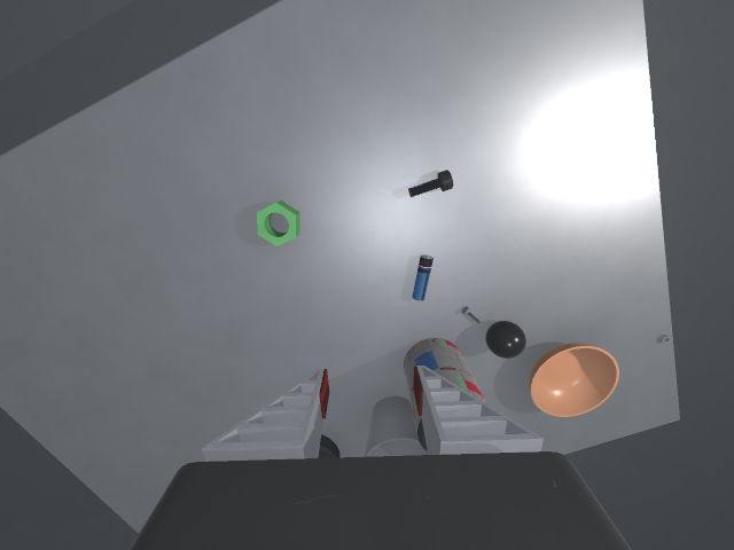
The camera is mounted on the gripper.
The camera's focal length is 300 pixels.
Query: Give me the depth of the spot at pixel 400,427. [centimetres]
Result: Looks like 33.6 cm.
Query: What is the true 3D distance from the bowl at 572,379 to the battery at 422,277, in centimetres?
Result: Around 25.2 cm.
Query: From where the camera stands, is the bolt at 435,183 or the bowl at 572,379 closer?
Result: The nearer one is the bolt.
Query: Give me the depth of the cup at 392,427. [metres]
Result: Depth: 0.337 m.
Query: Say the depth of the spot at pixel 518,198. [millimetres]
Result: Looks like 312 mm.
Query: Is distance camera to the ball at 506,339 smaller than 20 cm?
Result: no
